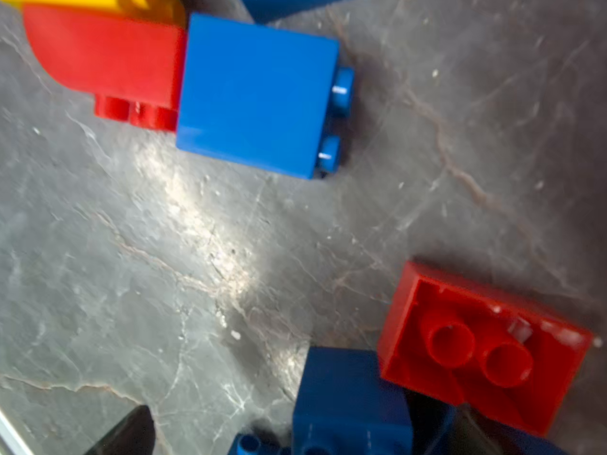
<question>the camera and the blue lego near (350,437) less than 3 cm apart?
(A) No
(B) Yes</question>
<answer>(A)</answer>
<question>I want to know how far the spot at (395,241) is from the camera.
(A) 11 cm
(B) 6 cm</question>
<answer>(A)</answer>
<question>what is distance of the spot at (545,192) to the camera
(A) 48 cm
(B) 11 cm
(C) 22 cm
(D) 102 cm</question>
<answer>(B)</answer>
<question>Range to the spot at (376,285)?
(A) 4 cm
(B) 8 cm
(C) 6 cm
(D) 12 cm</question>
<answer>(D)</answer>
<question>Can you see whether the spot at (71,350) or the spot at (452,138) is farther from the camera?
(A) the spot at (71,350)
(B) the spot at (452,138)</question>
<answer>(A)</answer>
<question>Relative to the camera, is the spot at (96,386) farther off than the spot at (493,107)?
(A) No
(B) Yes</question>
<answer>(B)</answer>
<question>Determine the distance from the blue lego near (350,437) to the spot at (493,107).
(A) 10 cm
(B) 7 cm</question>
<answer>(A)</answer>
